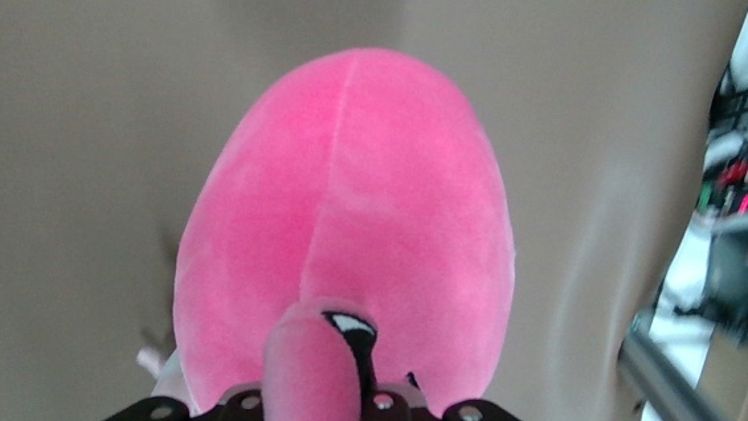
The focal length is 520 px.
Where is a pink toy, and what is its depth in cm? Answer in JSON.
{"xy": [351, 200], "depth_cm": 17.1}
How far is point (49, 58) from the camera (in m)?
0.439
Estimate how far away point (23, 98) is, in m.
0.452
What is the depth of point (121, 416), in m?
0.112
